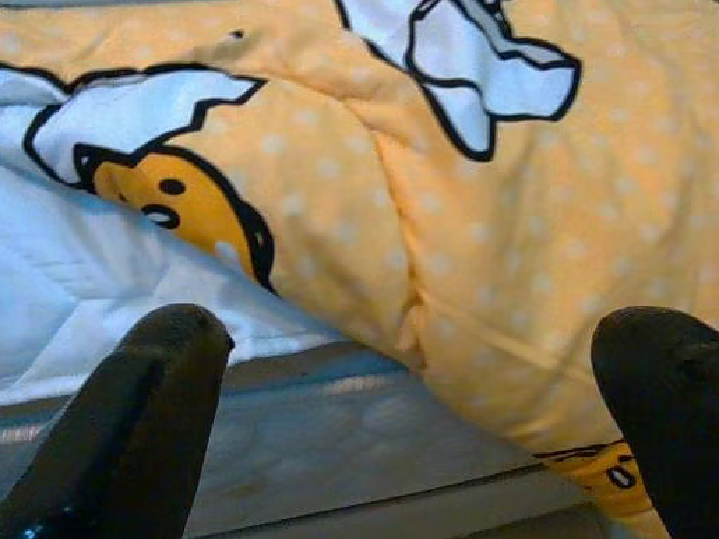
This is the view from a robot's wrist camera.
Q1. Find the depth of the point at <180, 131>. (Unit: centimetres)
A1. 26.3

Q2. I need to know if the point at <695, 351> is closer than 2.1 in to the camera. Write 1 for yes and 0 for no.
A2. 0

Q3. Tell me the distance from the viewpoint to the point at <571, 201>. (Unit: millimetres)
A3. 303

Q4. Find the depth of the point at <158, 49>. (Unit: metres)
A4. 0.311

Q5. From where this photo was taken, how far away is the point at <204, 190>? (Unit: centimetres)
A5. 25.3

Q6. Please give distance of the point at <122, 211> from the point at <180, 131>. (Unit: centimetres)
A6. 5.3

